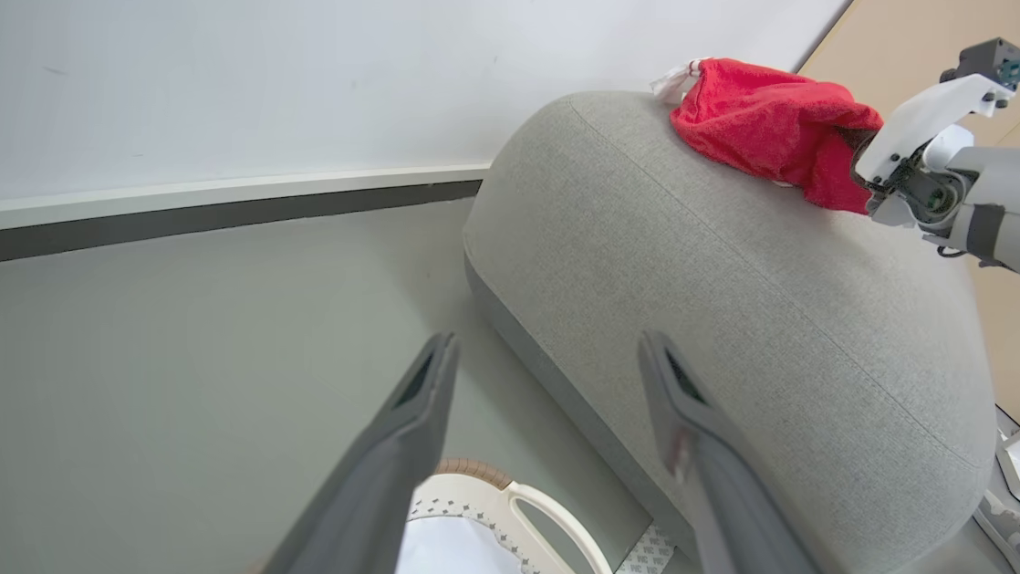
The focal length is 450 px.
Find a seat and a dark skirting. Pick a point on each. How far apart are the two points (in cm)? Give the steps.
Seat: pixel (730, 283), depth ≈ 37.6 cm
Dark skirting: pixel (210, 213), depth ≈ 52.6 cm
Offset across the image ≈ 56.7 cm
Depth offset = 52.6 - 37.6 = 15.0 cm
Total distance = sqrt(offset across the image^2 + depth offset^2) = sqrt(56.7^2 + 15.0^2) = 58.7 cm
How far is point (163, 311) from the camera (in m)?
0.453
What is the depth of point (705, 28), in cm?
94.4
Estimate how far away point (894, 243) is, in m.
0.458
